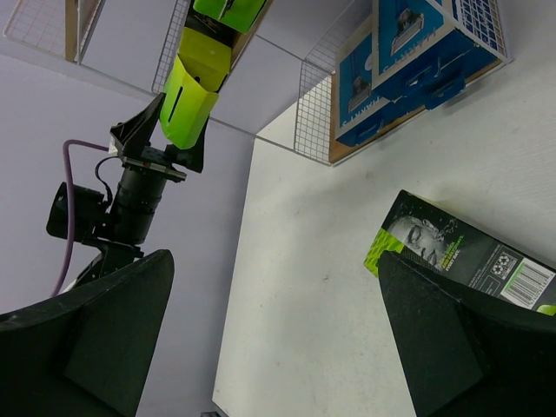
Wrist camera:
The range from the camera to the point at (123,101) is 870 mm.
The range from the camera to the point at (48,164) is 762 mm.
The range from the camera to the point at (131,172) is 435 mm.
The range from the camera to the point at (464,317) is 78 mm.
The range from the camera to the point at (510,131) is 335 mm.
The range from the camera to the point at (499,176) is 334 mm.
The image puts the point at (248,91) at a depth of 805 mm.
